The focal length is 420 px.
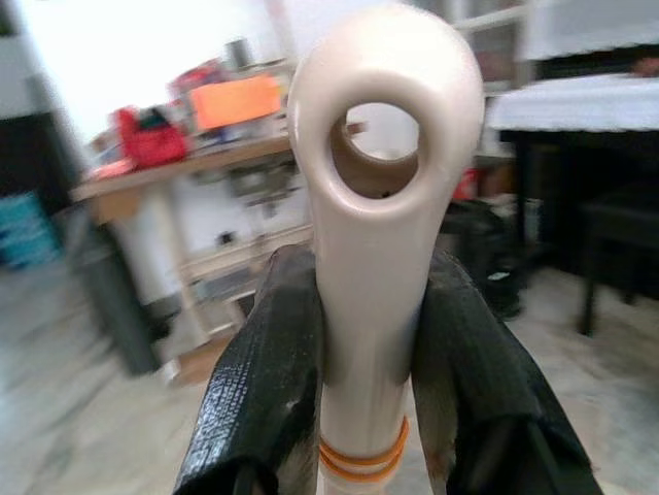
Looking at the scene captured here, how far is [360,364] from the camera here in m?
0.08

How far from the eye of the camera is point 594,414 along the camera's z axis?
3.311ft

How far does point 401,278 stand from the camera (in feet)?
0.23

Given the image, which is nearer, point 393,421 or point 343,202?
point 343,202

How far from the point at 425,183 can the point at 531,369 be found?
0.109 feet

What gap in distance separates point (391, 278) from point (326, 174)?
0.066ft

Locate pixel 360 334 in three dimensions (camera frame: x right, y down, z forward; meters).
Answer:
(0.005, 0.016, 0.076)

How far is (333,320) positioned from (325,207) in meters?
0.02

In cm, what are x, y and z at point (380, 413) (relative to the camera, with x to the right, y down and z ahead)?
(1.0, 3.6, 9.2)

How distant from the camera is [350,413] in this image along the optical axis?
0.299ft

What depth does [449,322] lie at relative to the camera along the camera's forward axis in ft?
0.22

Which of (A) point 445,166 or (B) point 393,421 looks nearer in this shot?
(A) point 445,166

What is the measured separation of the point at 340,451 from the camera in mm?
98

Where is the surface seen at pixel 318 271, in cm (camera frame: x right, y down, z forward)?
(-0.2, 0.4, 7.6)

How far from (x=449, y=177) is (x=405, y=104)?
0.042 ft

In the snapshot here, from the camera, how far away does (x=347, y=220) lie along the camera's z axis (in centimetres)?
6.4

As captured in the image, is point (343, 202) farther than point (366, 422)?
No

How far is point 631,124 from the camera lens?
1016 mm

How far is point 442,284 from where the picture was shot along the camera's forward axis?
0.08 meters

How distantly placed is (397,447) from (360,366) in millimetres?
36
